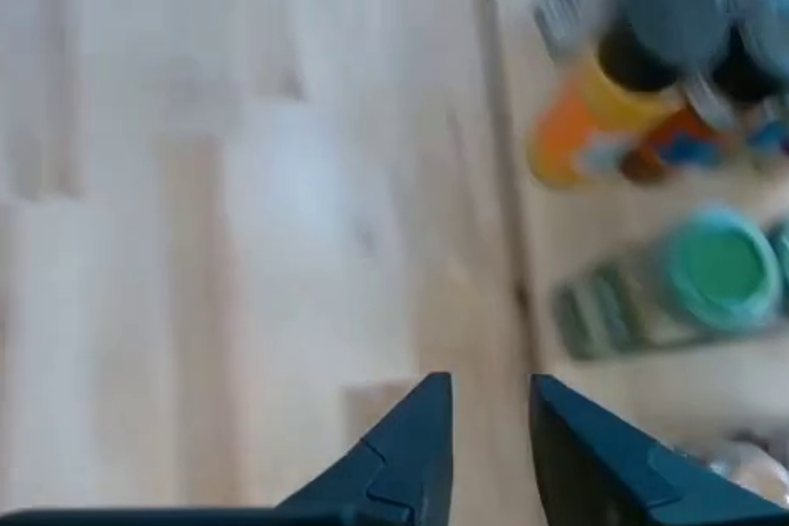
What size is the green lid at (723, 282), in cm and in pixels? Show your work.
True size ≈ 4.4 cm
Edges: (710, 209), (732, 330)
Size in the image = √((732 − 710)² + (330 − 209)²) = 123 px
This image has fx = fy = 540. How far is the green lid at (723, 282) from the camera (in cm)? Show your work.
Depth = focal length × true size / size in the image = 540 × 4.4 / 123 = 19.3 cm
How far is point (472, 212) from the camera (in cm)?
33.9
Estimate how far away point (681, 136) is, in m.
0.263
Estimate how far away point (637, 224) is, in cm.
30.7
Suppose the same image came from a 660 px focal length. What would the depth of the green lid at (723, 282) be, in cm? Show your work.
Depth = focal length × true size / size in the image = 660 × 4.4 / 123 = 23.6 cm
